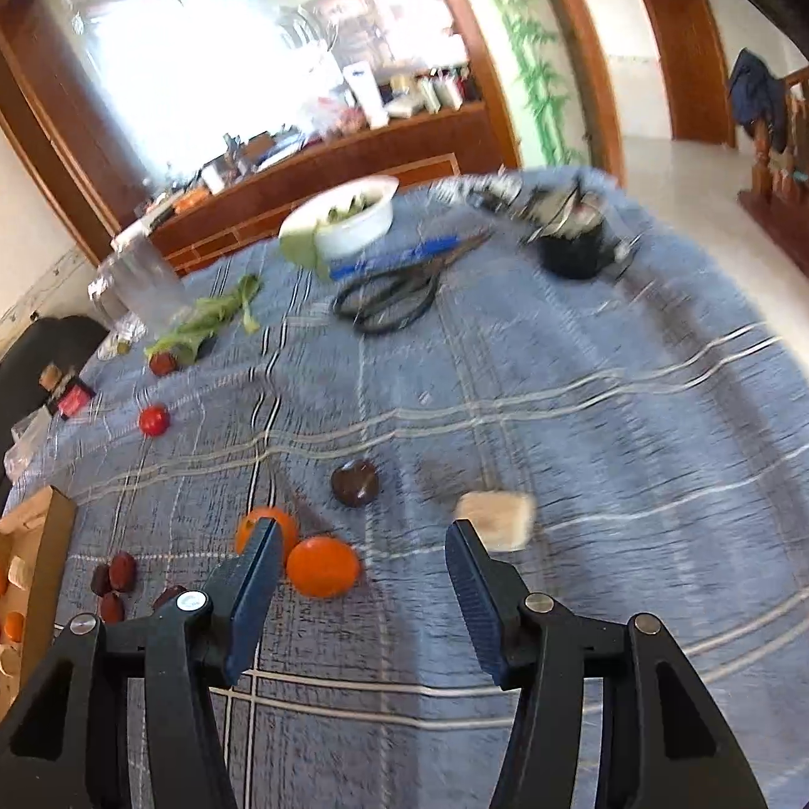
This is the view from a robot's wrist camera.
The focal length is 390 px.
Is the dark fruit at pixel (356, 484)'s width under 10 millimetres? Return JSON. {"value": false}
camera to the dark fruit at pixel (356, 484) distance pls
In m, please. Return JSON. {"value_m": 0.203}
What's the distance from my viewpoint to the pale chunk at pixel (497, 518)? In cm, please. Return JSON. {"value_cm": 15.3}
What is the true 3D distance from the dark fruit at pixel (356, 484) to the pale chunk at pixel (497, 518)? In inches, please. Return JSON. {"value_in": 3.1}
